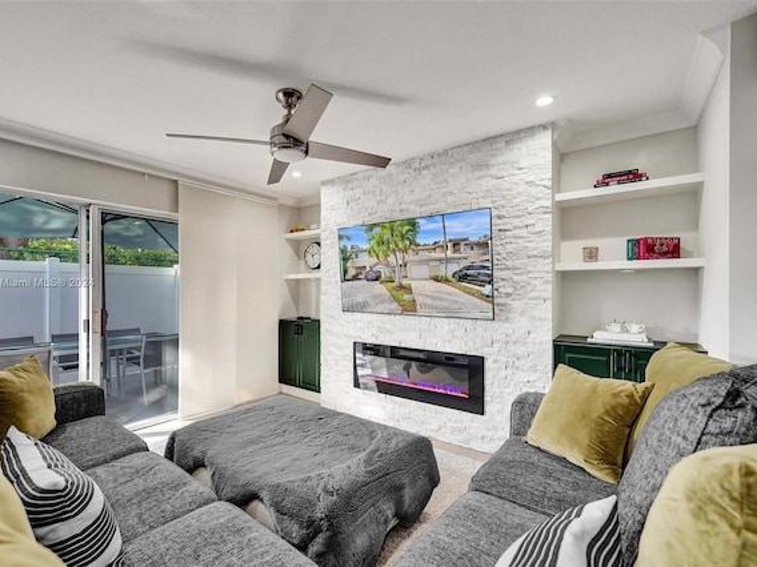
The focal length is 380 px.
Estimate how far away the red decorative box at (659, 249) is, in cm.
268.6
